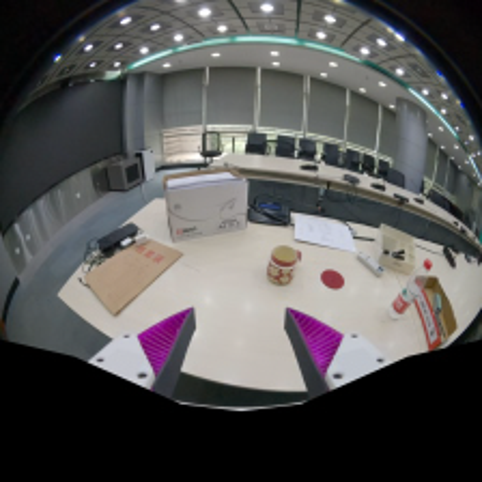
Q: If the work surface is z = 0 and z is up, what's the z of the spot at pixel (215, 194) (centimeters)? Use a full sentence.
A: The spot at pixel (215, 194) is 17.8 cm above the work surface.
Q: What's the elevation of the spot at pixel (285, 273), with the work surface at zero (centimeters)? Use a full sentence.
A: The spot at pixel (285, 273) is 5.1 cm above the work surface.
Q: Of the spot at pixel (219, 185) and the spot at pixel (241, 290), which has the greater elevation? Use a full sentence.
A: The one that's higher is the spot at pixel (219, 185).
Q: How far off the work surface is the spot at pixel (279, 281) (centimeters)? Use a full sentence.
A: The spot at pixel (279, 281) is 1.8 cm above the work surface.
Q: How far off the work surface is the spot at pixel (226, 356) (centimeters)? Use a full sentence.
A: Measured up from the work surface, the spot at pixel (226, 356) is at 0.0 cm.
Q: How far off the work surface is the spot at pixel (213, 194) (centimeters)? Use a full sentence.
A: Relative to the work surface, the height of the spot at pixel (213, 194) is 17.9 cm.
